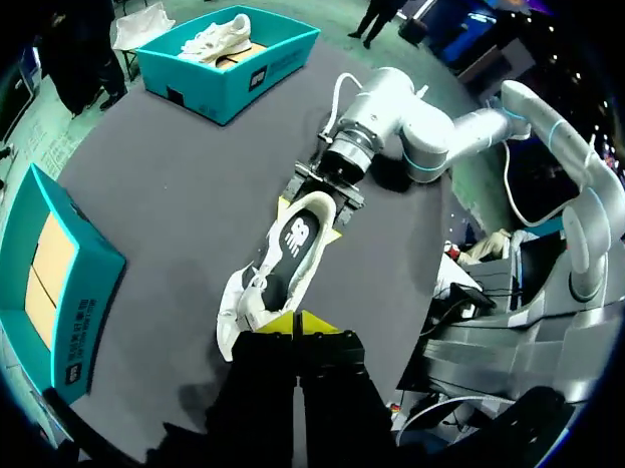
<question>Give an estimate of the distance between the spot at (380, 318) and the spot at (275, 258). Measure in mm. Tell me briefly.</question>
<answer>About 271 millimetres apart.</answer>
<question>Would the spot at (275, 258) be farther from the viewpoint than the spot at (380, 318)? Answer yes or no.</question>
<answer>no</answer>
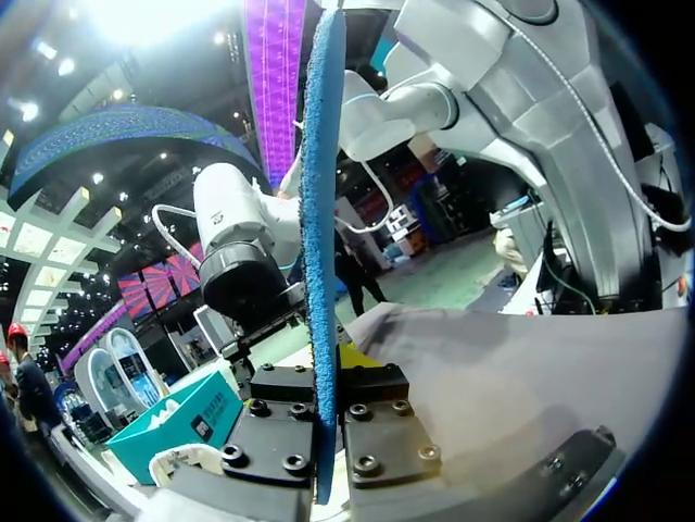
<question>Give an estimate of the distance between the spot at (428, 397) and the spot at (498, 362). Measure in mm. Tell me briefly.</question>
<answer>About 110 millimetres apart.</answer>
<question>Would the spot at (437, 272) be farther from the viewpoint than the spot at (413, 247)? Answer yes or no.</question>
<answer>no</answer>
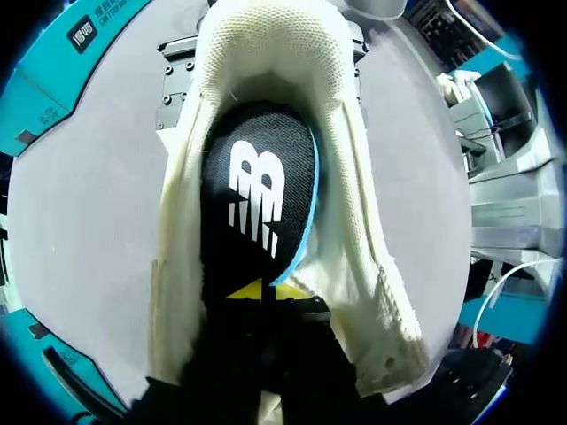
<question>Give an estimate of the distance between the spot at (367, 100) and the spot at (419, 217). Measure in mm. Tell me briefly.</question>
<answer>About 144 millimetres apart.</answer>
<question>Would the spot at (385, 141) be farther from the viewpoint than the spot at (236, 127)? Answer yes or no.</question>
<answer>yes</answer>
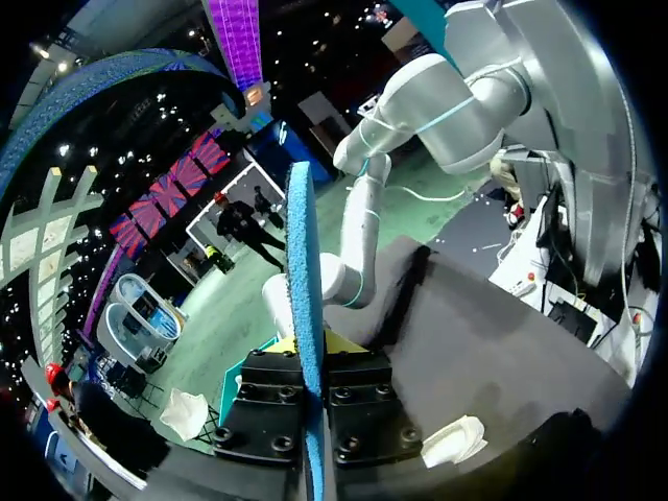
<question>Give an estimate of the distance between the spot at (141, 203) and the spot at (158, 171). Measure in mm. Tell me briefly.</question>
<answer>About 1104 millimetres apart.</answer>
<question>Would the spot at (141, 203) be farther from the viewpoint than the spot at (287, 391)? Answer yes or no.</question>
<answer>yes</answer>
